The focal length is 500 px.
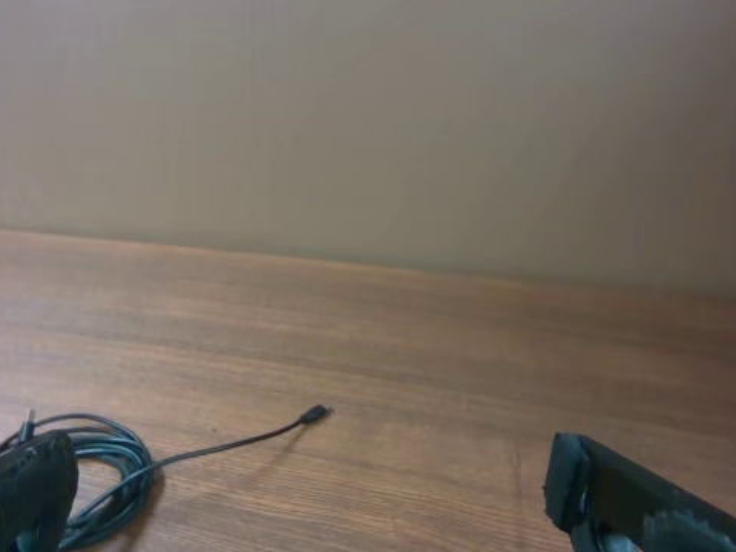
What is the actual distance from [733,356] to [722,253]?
0.167m

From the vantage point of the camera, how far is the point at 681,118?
55.8 cm

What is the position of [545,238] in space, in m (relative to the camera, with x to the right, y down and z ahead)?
(0.213, -0.046, 0.627)

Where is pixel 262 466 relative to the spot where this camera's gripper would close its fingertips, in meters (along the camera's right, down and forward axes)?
(-0.061, 0.094, 0.234)

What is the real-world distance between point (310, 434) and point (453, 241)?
353 millimetres

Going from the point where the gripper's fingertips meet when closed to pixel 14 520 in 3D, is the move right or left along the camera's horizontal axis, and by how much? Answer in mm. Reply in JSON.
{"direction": "left", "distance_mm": 45}

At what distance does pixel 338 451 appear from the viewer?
0.348 metres

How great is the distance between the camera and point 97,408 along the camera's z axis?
36.4cm

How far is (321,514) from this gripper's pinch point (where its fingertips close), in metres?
0.234

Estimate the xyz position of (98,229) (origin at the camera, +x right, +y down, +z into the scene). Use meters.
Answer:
(-0.386, -0.067, 0.678)

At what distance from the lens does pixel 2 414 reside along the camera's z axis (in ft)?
1.143

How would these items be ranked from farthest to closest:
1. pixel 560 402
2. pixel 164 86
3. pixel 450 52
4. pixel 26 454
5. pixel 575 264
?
pixel 575 264
pixel 164 86
pixel 450 52
pixel 560 402
pixel 26 454

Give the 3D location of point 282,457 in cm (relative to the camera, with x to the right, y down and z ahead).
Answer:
(-5.9, 12.5, 33.7)

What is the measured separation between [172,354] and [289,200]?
0.272m

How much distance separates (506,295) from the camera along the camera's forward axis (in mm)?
591

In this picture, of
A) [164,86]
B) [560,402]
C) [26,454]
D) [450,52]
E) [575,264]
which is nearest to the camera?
[26,454]

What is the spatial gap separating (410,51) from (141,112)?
1.104ft

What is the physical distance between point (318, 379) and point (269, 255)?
0.895ft

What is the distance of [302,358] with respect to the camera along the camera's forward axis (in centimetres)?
44.7

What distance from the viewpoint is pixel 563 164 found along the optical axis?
1.927ft

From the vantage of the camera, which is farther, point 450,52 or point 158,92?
point 158,92

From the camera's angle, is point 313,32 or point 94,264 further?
point 94,264

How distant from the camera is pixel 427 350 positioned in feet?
1.552

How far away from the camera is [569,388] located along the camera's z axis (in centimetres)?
43.6

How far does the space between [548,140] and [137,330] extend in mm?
486

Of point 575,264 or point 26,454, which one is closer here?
point 26,454

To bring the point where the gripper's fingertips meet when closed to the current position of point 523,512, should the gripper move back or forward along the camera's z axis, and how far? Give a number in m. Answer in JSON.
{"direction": "forward", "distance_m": 0.222}
